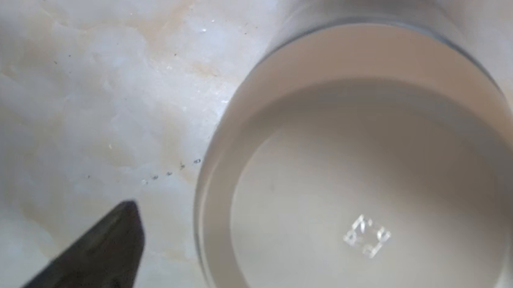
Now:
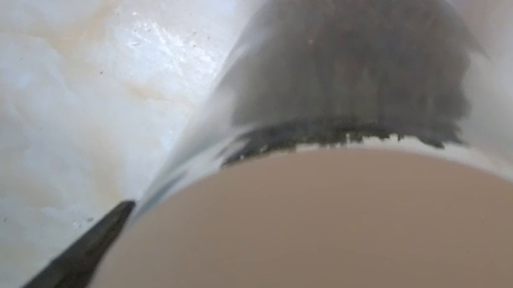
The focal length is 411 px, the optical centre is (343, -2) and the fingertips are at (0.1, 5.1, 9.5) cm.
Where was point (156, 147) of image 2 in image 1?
[211, 115]
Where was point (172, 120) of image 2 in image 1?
[225, 92]
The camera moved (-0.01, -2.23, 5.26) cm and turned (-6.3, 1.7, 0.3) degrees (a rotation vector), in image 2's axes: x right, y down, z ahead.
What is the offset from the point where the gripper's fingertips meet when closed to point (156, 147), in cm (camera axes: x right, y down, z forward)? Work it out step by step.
In image 1: (211, 115)
Lens distortion: small
With the camera's turn undone = (211, 115) rotated by (6.3, -1.7, -0.3) degrees = (201, 69)
Shift in y = 69 - 147 = -78 px
Pixels from centre = 69 - (-2) = 71 px
Depth = (focal length · move down - pixels from centre · move ahead) / shift = (411 · (-2.23) - 71 · 5.26) / (-78) = (-916.53 - 373.46) / (-78) = -1289.99 / (-78) = 16.5 cm
Right of the camera ≈ -7.5 cm
Down from the camera ≈ 5.6 cm
From the fingertips = (right, down, depth) - fingertips = (-7.5, 5.6, 16.5) - (0.1, 5.1, 9.5) = (-7.6, 0.5, 7.0) cm
If I closed now, would that point be between the fingertips? no
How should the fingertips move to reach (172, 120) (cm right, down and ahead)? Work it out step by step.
In image 1: (225, 92)
Lens distortion: small
With the camera's turn undone = (225, 92) rotated by (6.3, -1.7, -0.3) degrees = (214, 47)
Shift in y = 47 - 120 = -73 px
Pixels from centre = 47 - (-2) = 49 px
Depth = (focal length · move down - pixels from centre · move ahead) / shift = (411 · (-2.23) - 49 · 5.26) / (-73) = (-916.53 - 257.74) / (-73) = -1174.27 / (-73) = 16.1 cm
Right of the camera ≈ -6.8 cm
Down from the camera ≈ 4.5 cm
From the fingertips = (right, down, depth) - fingertips = (-6.8, 4.5, 16.1) - (0.1, 5.1, 9.5) = (-6.9, -0.6, 6.6) cm
If I closed now, would that point be between the fingertips? no
